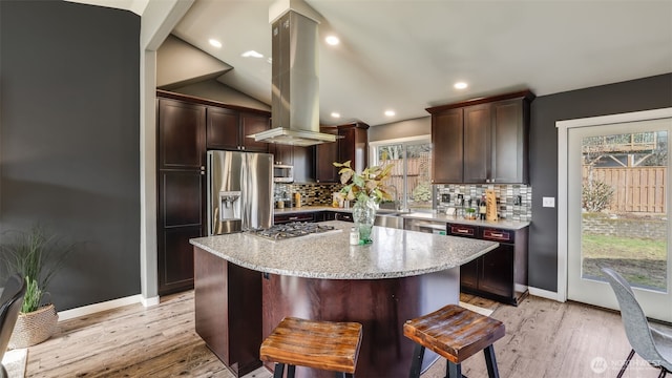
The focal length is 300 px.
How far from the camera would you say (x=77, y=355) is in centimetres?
241

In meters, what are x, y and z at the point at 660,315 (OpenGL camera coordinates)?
(3.14, -1.22, -2.92)

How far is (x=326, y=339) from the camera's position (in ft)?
4.43

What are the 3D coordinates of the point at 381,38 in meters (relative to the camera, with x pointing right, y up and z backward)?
(0.46, 1.53, -3.07)

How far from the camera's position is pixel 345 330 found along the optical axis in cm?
143

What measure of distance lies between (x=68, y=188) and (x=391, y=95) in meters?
3.87

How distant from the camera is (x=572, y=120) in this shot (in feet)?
11.0

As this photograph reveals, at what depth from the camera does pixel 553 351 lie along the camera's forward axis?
2.42 meters

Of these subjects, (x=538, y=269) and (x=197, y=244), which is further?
(x=538, y=269)

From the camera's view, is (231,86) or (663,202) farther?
(231,86)

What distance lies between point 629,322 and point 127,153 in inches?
173

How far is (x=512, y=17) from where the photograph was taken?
2.46 m

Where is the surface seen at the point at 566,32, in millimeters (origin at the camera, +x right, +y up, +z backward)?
(1918, 1306, -2518)

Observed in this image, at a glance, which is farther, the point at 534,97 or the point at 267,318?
the point at 534,97

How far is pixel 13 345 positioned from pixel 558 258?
5303mm

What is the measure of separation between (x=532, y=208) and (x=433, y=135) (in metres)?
1.52

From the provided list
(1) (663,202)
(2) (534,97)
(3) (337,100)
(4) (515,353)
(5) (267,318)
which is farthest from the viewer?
(3) (337,100)

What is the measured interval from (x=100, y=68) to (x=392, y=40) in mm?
3083

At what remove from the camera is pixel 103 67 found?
3.23 metres

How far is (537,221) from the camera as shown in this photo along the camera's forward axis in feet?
11.8

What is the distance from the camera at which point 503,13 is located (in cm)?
244

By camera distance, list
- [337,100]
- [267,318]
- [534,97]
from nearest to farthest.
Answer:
1. [267,318]
2. [534,97]
3. [337,100]

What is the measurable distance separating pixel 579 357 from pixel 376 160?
3758mm
